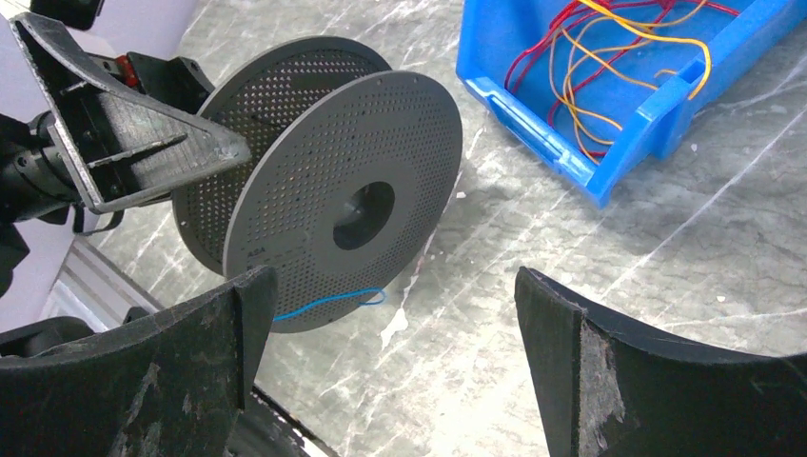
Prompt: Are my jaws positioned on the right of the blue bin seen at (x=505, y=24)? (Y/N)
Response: N

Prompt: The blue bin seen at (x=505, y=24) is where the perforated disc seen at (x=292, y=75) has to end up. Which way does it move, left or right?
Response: right

